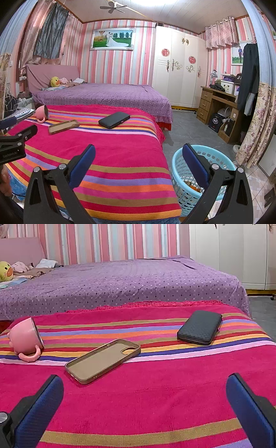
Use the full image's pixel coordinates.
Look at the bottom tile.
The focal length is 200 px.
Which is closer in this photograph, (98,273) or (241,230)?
(98,273)

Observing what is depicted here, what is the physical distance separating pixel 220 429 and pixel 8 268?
2.189 metres

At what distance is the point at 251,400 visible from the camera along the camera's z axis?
82mm

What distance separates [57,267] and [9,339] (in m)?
2.639

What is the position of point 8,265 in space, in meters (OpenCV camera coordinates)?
(-1.382, -0.716, 1.677)

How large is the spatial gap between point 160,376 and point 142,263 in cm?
194.7

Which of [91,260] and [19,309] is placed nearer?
[19,309]

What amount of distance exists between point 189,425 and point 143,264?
1.966 m

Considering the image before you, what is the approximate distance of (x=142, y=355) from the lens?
395 mm

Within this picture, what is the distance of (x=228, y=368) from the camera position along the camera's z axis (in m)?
0.329

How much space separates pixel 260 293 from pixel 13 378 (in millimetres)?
3034

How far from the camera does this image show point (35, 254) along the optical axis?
2.523 meters

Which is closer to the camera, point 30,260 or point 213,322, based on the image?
point 213,322

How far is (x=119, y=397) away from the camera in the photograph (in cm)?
29.0

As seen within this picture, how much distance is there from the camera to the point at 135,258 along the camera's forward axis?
2882 mm

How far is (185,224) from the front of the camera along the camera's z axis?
7.588ft

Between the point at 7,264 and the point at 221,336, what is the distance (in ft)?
6.991

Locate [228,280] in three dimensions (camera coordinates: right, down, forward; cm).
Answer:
(56.6, -34.4, 112.3)

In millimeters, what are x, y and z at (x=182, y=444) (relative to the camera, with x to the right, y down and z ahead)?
(52, 130, 206)

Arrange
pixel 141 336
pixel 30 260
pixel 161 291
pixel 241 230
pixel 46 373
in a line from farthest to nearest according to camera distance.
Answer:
pixel 30 260 → pixel 241 230 → pixel 161 291 → pixel 141 336 → pixel 46 373

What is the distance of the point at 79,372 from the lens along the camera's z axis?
352 millimetres

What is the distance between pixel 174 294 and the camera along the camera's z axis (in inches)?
44.15

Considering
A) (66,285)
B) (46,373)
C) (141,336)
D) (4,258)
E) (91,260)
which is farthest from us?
(91,260)
